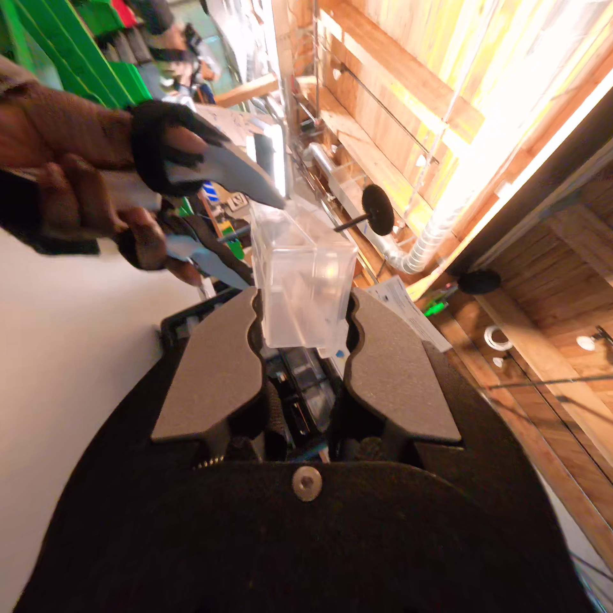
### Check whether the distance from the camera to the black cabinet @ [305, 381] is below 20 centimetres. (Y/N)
N

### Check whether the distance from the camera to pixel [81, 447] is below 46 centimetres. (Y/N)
Y

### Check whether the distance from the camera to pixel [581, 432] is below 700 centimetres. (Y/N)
Y

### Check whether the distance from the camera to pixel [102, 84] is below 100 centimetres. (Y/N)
Y

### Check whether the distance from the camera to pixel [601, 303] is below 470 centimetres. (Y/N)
Y

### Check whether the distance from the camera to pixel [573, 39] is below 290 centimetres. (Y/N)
Y

